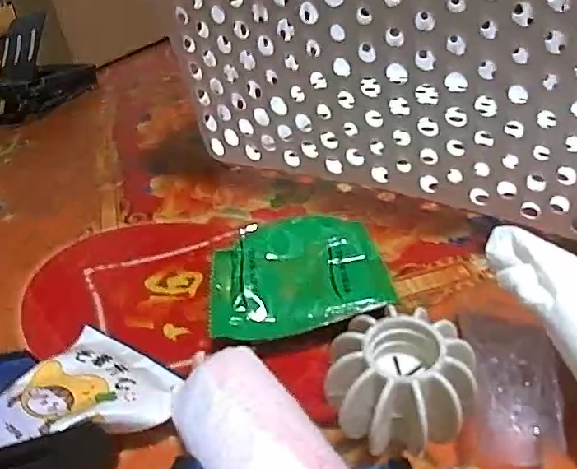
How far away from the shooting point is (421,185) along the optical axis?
22.0 centimetres

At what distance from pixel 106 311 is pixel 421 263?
0.445ft

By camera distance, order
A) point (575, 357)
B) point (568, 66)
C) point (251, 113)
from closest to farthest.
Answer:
point (575, 357), point (568, 66), point (251, 113)

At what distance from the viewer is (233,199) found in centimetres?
26.5

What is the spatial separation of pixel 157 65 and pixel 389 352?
473mm

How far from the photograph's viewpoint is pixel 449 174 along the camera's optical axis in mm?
209

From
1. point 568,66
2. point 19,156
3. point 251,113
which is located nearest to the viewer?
point 568,66

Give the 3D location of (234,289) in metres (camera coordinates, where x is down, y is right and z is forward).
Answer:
(0.020, -0.019, 0.182)

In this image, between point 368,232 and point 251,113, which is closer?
point 368,232

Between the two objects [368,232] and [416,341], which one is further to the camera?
[368,232]

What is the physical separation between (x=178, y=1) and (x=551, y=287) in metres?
0.20

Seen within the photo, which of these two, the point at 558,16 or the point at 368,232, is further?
the point at 368,232

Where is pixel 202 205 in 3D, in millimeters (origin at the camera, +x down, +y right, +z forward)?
(-16, -45, 264)

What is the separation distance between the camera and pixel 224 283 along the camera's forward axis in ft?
0.61

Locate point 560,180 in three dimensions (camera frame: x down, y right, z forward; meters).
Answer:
(-0.026, 0.106, 0.179)

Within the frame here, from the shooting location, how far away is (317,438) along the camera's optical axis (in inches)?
4.69

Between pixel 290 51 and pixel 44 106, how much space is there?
13.72 inches

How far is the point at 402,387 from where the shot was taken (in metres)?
0.12

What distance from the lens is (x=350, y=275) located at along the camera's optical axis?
0.19 metres

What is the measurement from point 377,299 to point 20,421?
13.0cm

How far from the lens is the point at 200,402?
132mm

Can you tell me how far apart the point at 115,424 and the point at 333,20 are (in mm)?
162

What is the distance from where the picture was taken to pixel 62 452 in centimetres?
12.3
